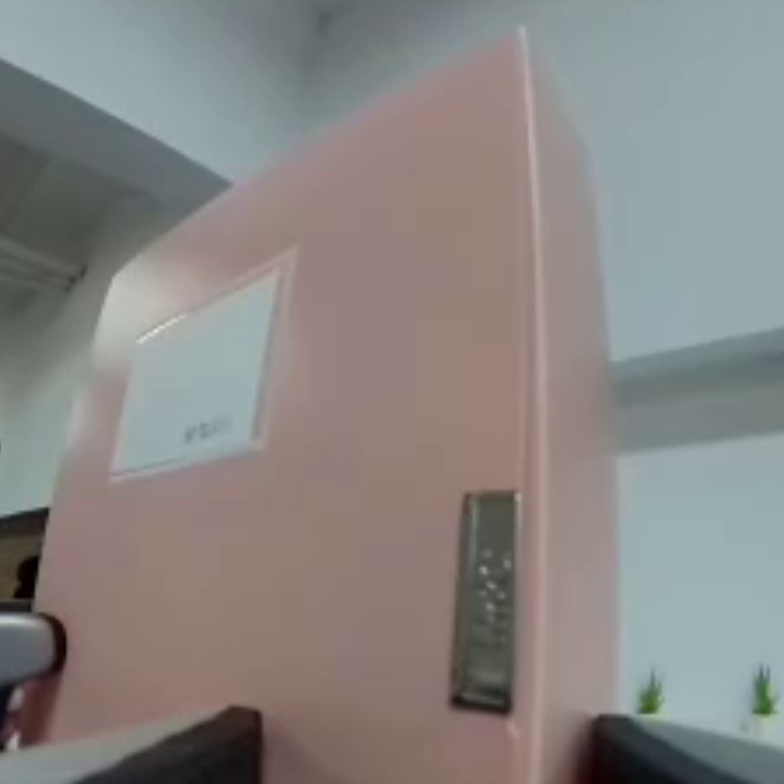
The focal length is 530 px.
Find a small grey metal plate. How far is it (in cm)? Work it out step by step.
Location: (488, 603)
Edge pixels: (481, 712), (487, 491)
Size in pixels = sqrt((487 - 481)^2 + (712 - 491)^2) = 221 px
True size ≈ 3.5 cm
Depth = focal length * true size / size in pixels = 530 * 3.5 / 221 = 8.4 cm
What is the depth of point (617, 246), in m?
1.03
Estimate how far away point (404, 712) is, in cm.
8.2
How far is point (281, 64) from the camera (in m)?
1.62
